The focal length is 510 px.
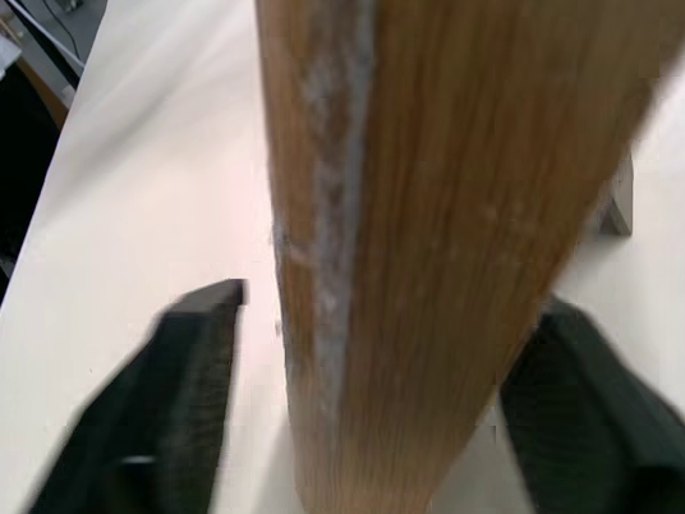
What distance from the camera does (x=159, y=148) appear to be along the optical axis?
0.867 ft

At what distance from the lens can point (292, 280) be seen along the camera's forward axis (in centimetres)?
6.1

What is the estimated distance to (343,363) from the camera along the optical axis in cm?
6.4

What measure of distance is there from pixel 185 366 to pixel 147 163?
216 mm

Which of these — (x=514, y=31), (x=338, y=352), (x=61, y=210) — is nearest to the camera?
(x=514, y=31)

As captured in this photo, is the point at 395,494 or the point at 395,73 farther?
the point at 395,494

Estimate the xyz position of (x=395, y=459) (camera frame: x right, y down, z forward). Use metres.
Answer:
(0.008, 0.031, 0.079)

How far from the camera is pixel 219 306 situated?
8.2 centimetres

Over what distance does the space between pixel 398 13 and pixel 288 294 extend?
35 millimetres

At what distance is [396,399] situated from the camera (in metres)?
0.067

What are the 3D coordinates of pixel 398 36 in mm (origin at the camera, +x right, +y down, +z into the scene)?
(5, -19, 42)

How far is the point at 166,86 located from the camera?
322 millimetres

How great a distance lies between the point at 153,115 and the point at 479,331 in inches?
11.23

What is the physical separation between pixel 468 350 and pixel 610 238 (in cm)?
8.8

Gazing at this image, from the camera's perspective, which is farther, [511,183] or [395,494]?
[395,494]

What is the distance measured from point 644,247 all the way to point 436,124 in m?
0.104

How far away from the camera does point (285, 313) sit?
2.57 inches

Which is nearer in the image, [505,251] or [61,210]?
[505,251]

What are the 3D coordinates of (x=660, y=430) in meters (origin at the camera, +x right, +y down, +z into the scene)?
(0.039, 0.021, 0.063)

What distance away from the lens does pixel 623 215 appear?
12.5 centimetres

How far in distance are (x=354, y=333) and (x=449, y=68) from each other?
1.24 inches

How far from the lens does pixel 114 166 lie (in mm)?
270

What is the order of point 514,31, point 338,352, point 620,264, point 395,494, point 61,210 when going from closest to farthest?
point 514,31 → point 338,352 → point 395,494 → point 620,264 → point 61,210
